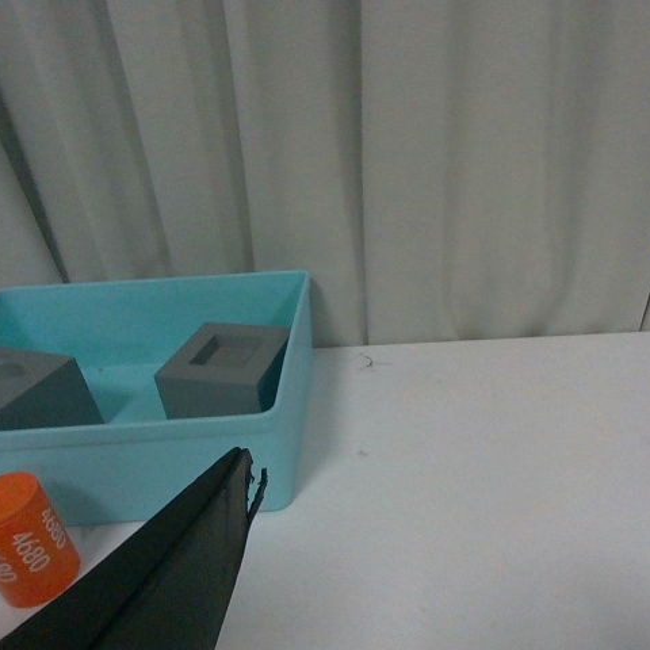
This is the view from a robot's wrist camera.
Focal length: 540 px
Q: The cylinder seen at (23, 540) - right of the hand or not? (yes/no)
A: no
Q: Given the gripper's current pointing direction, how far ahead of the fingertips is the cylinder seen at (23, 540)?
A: About 5.8 in, forward only.
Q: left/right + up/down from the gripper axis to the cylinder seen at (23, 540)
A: Move 9.8 in left and 8.4 in down.
